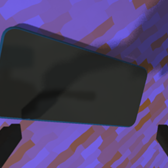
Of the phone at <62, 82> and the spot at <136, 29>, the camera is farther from the spot at <136, 29>.
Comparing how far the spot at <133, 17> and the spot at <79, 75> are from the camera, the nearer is the spot at <79, 75>.
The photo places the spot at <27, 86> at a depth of 12 cm.
